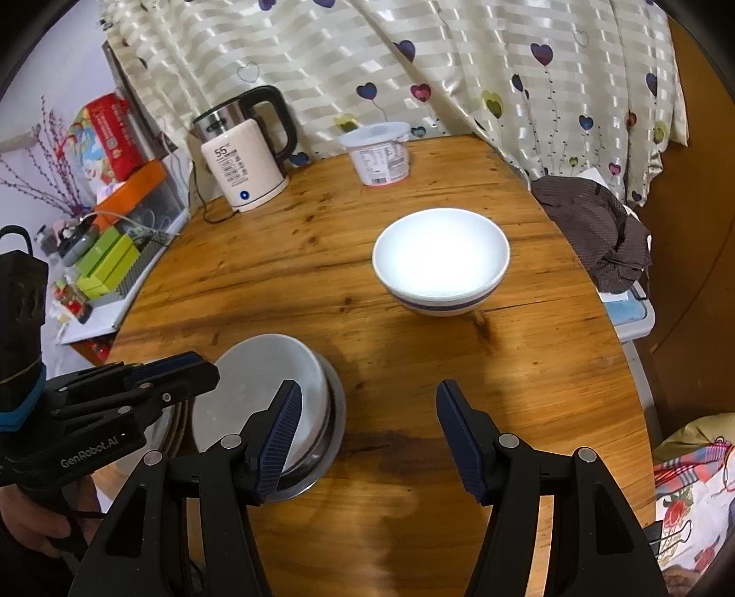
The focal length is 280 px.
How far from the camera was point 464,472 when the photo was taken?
7.8 centimetres

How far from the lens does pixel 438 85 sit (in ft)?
1.367

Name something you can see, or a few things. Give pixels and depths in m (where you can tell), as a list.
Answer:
- dark cloth (597, 234): 0.455 m
- darker grey dish (337, 413): 0.176 m
- blue band (442, 307)
- shelf (87, 328)
- white electric kettle (248, 152): 0.449 m
- lidded plastic tub (378, 153): 0.380 m

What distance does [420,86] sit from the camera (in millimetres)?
490

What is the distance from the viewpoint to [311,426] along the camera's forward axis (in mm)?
154

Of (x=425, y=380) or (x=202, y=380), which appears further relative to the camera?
(x=425, y=380)

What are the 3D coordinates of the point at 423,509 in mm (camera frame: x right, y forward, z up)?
(38, 155, -134)

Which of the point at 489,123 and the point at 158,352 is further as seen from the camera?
the point at 489,123

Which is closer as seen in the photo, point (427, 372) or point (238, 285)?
point (427, 372)

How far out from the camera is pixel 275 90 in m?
0.396

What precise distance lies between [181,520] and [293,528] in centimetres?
15.2

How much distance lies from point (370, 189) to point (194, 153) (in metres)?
0.495

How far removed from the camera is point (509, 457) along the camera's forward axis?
0.217 feet

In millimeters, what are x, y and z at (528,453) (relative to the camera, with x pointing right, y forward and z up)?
(48, 66, -42)

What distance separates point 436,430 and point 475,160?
0.460 metres

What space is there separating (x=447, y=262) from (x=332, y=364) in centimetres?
14.1

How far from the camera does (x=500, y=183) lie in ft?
1.201

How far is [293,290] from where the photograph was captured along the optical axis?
1.070 ft
